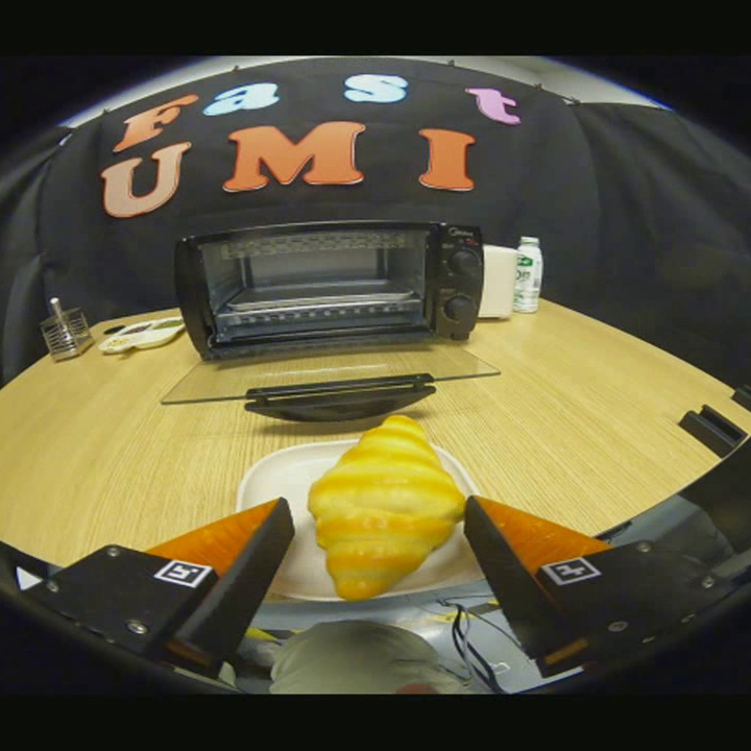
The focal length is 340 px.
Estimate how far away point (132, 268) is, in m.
0.749
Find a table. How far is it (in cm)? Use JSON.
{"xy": [122, 437], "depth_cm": 25.2}
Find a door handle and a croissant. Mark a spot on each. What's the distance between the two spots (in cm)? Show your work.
Door handle: at (340, 396), depth ≈ 26.2 cm
Croissant: at (385, 505), depth ≈ 12.8 cm
Difference in the image plane ≈ 5.6 cm
Depth difference = 26.2 - 12.8 = 13.4 cm
Total distance = √(difference in the image plane² + depth difference²) = √(5.6² + 13.4²) = 14.5 cm
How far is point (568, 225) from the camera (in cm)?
83.4
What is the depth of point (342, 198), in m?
0.757
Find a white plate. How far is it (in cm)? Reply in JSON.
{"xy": [273, 483], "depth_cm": 21.1}
